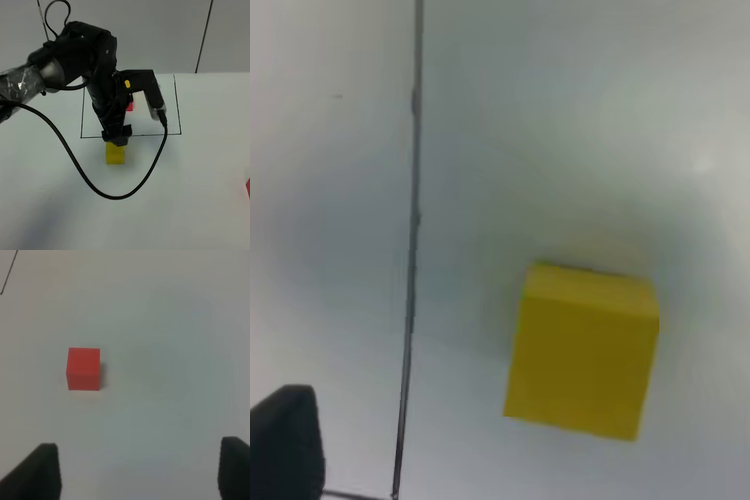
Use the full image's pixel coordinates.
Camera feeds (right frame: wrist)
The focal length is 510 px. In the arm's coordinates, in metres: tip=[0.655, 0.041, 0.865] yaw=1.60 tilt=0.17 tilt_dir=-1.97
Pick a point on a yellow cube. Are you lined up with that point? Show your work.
Yellow cube: pixel (585, 350)
Where the gripper would land: (576, 264)
Offset right in the image ≈ 0.006 m
Offset up in the image ≈ -0.015 m
Image right, in the arm's axes = (cos(yaw), sin(yaw)) = (cos(1.60), sin(1.60)) = (-0.029, 1.000)
Image up, in the arm's axes = (-sin(yaw), cos(yaw)) = (-1.000, -0.029)
Move = offset right × image right + offset up × image up = 0.006 × (-0.029, 1.000) + (-0.015) × (-1.000, -0.029) = (0.015, 0.006) m
New position = tip + move = (0.655, 0.041) + (0.015, 0.006) = (0.670, 0.047) m
Length of the move = √(0.015² + 0.006²) = 0.016 m
Lined up (within 0.02 m)? 0.016 < 0.02, so yes
